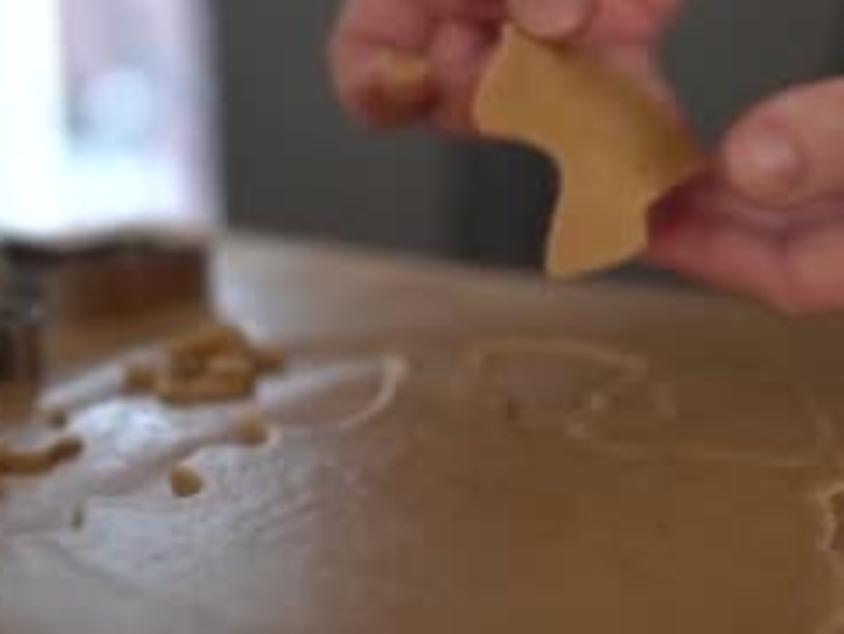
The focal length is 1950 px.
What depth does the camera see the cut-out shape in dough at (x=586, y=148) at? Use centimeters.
Roughly 40.7cm.
